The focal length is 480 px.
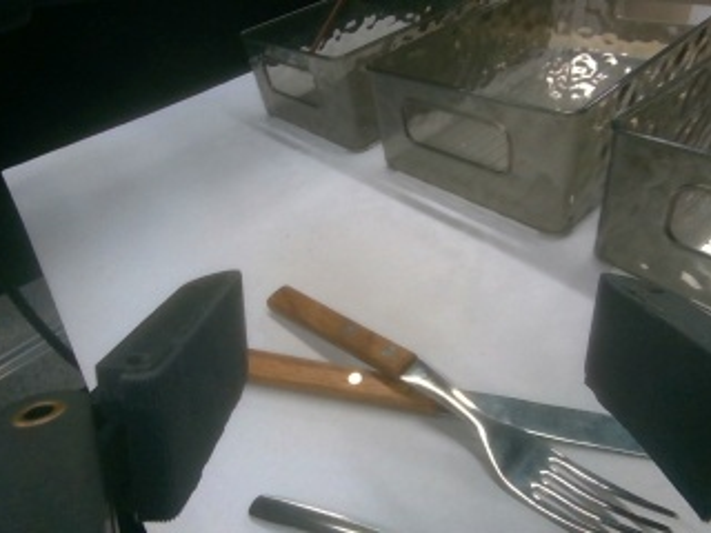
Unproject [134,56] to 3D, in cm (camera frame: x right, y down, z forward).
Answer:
(-53.9, -51.4, 119.5)

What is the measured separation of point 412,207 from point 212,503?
20.8 centimetres

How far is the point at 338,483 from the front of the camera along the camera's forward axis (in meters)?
0.19

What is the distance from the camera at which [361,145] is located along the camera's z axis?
1.271 ft

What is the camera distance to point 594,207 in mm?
278

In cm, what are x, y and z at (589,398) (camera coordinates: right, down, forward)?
(9.8, 5.5, 19.8)

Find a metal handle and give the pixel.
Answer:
(303, 518)

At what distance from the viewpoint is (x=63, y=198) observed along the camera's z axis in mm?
426

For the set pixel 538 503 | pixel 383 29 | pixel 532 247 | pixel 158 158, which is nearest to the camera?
pixel 538 503

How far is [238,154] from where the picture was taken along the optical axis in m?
0.43

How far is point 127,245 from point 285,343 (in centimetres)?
17.0

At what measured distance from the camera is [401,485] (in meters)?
0.19

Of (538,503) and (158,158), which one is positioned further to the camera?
(158,158)

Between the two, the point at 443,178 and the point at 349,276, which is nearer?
the point at 349,276

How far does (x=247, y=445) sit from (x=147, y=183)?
28.7 cm

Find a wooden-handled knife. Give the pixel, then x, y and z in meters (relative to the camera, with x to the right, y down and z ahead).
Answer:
[314, 374], at (-0.018, 0.049, 0.221)

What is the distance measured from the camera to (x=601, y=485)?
0.17 m

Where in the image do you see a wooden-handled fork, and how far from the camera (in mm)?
(347,334), 227 mm

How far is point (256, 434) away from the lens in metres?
0.22

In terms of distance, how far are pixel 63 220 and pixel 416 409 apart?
1.117 ft
